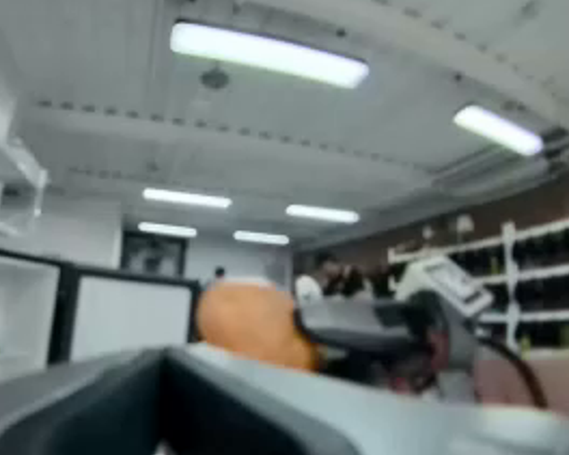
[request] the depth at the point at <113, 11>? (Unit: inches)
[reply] That's 61.8 inches.
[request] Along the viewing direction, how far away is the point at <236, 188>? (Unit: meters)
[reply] Approximately 4.833 meters.
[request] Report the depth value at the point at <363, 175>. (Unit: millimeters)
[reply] It's 4438 millimeters away.
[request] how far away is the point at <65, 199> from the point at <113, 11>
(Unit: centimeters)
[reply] It comes to 376.8 centimeters.
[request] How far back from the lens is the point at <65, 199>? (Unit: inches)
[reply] I'd say 169.3 inches.
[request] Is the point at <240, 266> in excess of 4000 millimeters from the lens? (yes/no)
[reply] Yes.
